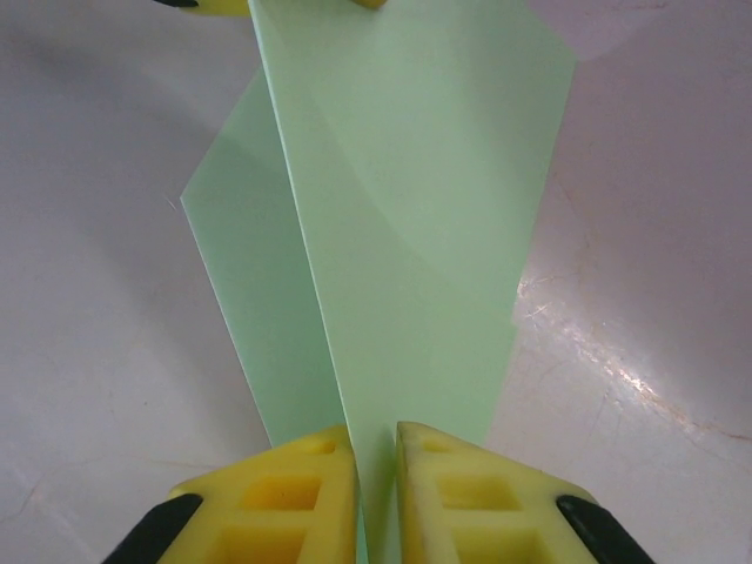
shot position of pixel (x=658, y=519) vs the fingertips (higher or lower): lower
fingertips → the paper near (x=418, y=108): 10.4 centimetres
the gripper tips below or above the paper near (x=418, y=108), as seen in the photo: below
